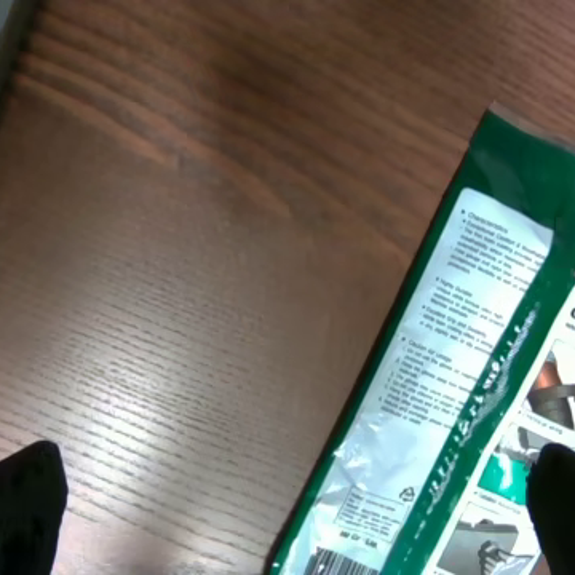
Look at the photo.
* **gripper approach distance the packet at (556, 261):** 16.8 centimetres.
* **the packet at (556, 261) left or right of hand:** Right.
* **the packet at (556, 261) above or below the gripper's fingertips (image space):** Above.
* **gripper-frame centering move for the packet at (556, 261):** Right by 13.2 centimetres, down by 2.9 centimetres.
